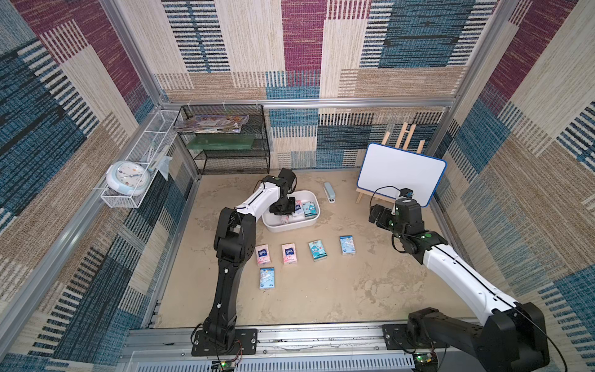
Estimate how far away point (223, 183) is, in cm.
118.4
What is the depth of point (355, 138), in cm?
112.7
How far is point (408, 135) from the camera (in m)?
0.889
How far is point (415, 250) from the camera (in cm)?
59.5
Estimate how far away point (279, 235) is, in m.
0.995
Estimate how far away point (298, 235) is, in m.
0.982
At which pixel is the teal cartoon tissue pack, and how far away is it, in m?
(318, 251), 0.916 m
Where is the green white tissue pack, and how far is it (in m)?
(309, 208), 1.043 m
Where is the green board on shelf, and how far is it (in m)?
(200, 141), 1.005 m
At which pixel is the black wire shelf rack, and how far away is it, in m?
(256, 161), 1.214 m
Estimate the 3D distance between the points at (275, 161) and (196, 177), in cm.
43.0
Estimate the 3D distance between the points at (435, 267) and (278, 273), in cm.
54.1
